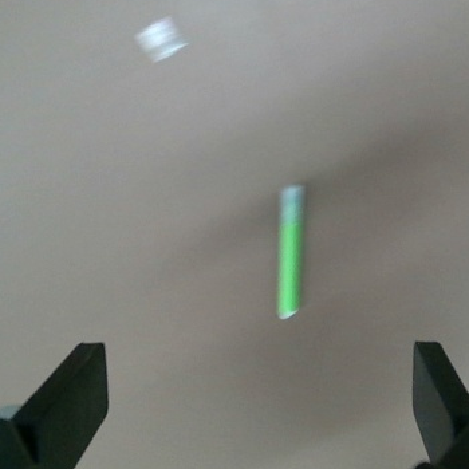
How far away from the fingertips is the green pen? 33.7 cm.
